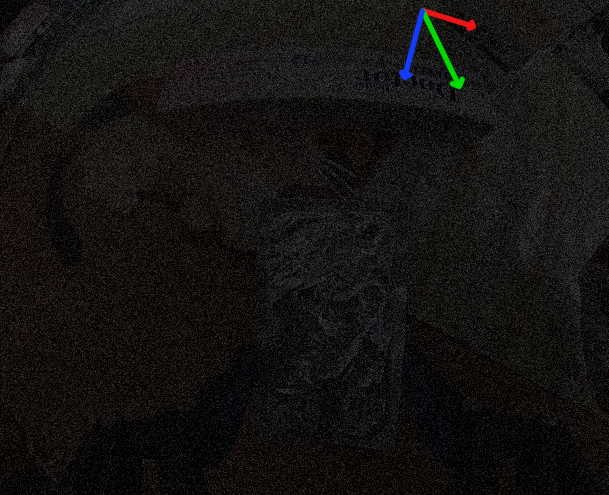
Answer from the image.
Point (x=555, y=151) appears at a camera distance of 19.0 centimetres.
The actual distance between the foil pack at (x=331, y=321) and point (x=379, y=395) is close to 5.3 centimetres.
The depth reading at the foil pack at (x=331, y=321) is 15.5 centimetres.
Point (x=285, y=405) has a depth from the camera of 14.7 centimetres.
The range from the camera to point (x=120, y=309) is 19.1 centimetres.
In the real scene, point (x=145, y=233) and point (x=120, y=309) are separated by 6.6 centimetres, point to point.
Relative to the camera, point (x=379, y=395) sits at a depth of 14.3 centimetres.
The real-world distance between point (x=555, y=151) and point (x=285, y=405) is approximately 33.7 centimetres.
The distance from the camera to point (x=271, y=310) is 15.9 centimetres.
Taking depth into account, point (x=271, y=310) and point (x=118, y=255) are 14.7 centimetres apart.
